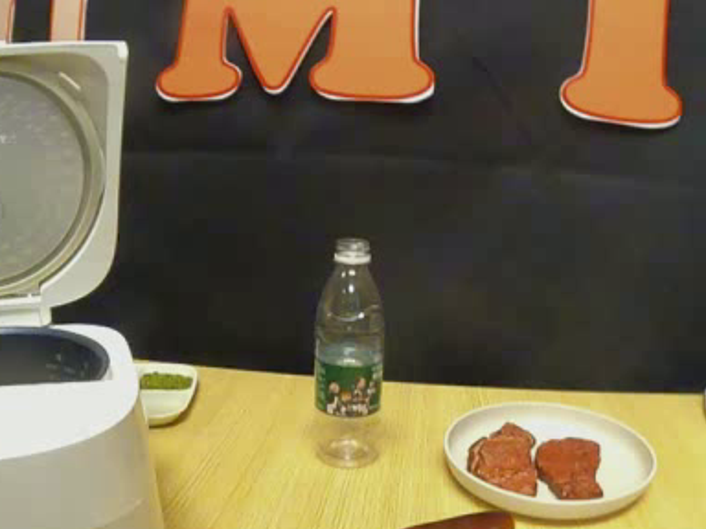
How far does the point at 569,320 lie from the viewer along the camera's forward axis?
715 mm

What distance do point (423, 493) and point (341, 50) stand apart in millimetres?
568

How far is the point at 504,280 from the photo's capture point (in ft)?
2.359

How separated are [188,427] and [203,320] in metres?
0.232

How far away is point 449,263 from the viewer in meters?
0.726

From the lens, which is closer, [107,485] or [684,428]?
[107,485]

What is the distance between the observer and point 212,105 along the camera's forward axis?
72.5cm

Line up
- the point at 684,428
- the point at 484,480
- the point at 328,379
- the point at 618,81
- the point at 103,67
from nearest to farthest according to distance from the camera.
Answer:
the point at 103,67
the point at 484,480
the point at 328,379
the point at 684,428
the point at 618,81

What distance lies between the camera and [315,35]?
68.4 centimetres

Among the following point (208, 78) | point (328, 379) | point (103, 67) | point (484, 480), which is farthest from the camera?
point (208, 78)

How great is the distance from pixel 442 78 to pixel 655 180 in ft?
0.984

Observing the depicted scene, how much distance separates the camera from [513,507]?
0.418 metres

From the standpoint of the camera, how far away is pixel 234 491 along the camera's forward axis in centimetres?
46.7

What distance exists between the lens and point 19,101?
14.83 inches

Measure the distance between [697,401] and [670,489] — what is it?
10.13 inches

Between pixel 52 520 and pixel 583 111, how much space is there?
2.278 ft

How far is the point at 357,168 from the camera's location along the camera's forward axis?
2.351 feet

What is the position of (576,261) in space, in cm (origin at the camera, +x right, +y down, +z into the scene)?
(27.7, -0.7, 69.9)

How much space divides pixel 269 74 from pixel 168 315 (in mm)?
393

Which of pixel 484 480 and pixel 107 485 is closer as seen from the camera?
pixel 107 485

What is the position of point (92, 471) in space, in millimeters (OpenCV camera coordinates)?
(-107, 90, 208)

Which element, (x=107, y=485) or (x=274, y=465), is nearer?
(x=107, y=485)

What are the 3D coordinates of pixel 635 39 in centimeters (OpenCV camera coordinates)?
(33.7, -32.8, 62.7)
